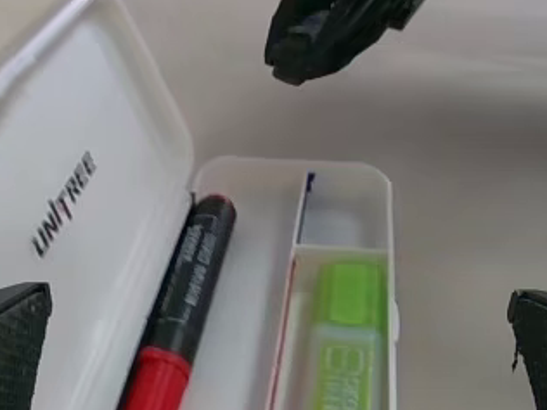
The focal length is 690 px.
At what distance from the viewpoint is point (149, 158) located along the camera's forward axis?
0.956 feet

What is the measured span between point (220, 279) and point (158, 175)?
5.6cm

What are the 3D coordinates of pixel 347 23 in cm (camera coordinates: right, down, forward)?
(3.3, -8.1, 31.7)

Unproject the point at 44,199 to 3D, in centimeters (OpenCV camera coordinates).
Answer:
(-7.3, -0.2, 21.5)

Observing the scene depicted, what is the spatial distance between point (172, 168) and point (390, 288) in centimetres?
11.2

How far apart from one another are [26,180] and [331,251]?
125 millimetres

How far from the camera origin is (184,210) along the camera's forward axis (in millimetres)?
296

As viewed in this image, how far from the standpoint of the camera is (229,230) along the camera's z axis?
291 mm

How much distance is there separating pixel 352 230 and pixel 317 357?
78mm

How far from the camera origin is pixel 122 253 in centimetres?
25.8

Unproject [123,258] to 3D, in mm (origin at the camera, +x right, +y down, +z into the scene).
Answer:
(-57, 21, 258)

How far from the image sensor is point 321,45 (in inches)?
12.50

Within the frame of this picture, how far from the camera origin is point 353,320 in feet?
0.81

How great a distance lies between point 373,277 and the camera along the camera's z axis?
0.26 m

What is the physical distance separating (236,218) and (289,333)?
7.1 cm

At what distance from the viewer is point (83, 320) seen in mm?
229

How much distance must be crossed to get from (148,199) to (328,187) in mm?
85

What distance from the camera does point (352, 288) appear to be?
0.850 feet
